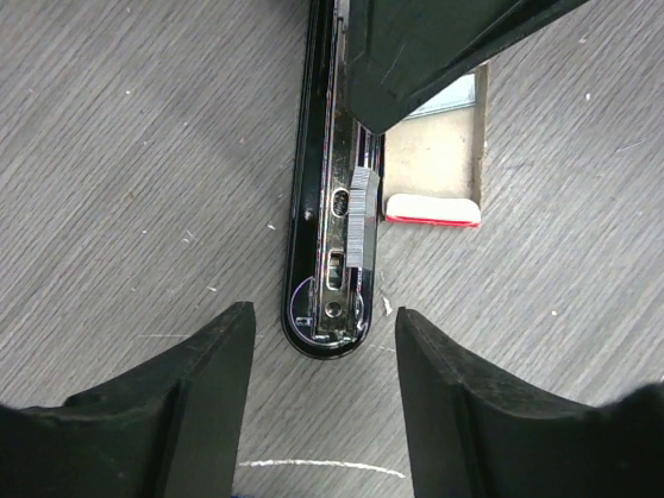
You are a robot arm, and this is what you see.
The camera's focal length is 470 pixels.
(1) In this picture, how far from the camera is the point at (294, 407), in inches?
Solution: Estimated at 7.5 inches.
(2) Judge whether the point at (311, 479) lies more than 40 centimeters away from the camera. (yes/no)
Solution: no
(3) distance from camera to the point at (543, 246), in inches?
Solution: Approximately 7.8 inches.
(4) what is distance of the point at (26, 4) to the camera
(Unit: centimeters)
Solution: The camera is 18.4 centimeters from the point at (26, 4).
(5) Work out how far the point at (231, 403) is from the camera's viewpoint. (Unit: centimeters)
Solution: It's 9.4 centimeters away.
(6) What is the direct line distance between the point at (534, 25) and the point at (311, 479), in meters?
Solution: I get 0.179 meters.
